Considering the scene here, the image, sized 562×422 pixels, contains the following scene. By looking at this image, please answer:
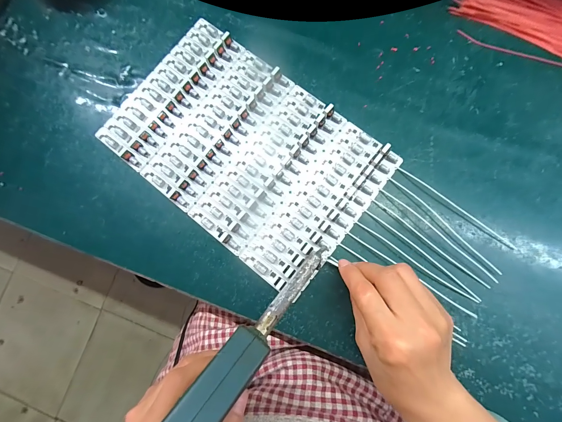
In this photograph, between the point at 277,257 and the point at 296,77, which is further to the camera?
the point at 296,77

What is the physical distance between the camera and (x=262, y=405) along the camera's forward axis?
0.923ft

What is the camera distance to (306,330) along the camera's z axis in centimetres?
27.0

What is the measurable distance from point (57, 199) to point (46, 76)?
154 mm

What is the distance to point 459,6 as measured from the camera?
31.1cm

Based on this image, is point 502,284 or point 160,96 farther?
point 160,96

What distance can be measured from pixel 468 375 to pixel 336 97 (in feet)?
1.017

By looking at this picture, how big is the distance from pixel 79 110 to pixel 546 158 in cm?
52.2

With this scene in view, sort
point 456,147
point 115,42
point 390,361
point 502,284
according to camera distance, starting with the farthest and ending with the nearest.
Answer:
point 115,42 > point 456,147 > point 502,284 > point 390,361

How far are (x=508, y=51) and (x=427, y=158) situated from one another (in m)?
0.161

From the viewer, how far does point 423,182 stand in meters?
0.284

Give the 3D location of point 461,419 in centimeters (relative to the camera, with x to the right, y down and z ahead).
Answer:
(13.8, 15.9, 20.5)

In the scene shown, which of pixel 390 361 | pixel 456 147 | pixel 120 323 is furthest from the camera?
pixel 120 323

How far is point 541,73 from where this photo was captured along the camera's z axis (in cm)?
30.1

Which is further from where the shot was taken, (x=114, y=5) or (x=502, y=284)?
(x=114, y=5)

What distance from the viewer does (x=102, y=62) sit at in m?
0.325

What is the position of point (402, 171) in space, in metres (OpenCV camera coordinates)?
(0.131, -0.042, 0.290)

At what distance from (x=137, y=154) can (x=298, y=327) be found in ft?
0.841

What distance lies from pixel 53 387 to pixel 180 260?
1188mm

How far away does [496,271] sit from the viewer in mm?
264

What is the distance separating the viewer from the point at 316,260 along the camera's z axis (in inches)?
9.08

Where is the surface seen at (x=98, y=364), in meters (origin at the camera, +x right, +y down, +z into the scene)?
(-0.681, 0.573, 1.001)

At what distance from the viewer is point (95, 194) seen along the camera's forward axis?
30.0 cm
